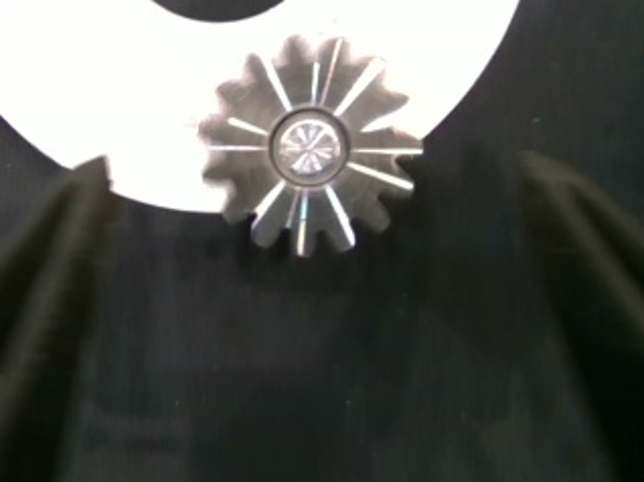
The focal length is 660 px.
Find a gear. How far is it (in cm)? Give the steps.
Position in the image: (306, 144)
Endpoints: (267, 60), (355, 238)
Size in the image = √((355 - 267)² + (238 - 60)²) = 199 px
Physical size ≈ 3.7 cm
Distance = focal length × physical size / size in the image = 660 × 3.7 / 199 = 12.3 cm
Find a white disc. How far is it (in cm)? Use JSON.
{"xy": [98, 71], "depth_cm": 15.2}
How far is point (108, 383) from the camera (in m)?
0.176
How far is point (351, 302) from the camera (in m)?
0.167
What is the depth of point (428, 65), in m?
0.147
